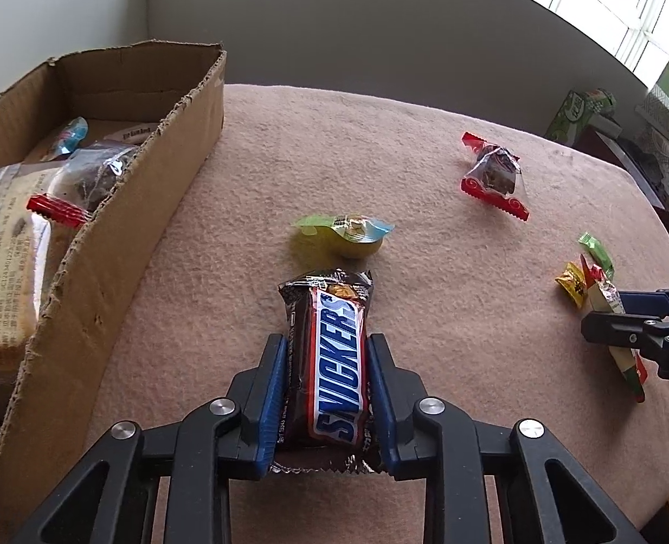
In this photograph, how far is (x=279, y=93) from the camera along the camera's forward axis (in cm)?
25.6

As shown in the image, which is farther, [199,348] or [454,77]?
[454,77]

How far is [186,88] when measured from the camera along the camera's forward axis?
187 millimetres

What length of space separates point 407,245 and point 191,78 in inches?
7.02

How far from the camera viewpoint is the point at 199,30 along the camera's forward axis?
1.670 ft

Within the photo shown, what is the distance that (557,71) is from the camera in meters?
0.645

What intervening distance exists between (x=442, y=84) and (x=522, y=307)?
0.720m

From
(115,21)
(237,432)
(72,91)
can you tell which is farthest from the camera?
(115,21)

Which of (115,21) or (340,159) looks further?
(115,21)

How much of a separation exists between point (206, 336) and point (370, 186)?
136 mm

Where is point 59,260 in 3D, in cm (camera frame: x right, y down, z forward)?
(-11.8, -0.4, 10.8)

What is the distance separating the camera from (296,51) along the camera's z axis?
0.593m

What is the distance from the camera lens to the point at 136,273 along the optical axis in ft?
0.424

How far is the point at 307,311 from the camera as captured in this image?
116 mm

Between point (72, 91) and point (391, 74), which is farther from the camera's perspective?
point (391, 74)

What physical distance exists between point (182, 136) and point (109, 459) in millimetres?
135

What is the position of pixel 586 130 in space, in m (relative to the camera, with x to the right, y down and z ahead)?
(0.720, -0.387, 0.679)

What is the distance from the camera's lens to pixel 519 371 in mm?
150

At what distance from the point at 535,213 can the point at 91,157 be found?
304 mm

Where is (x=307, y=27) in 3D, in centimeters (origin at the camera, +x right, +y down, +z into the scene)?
(-5.3, -50.2, 55.0)

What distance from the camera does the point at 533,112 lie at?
0.766m

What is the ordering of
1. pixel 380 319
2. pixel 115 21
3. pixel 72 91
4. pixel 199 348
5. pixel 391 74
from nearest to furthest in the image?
pixel 199 348 → pixel 380 319 → pixel 72 91 → pixel 115 21 → pixel 391 74

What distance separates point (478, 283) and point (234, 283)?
13.3 centimetres
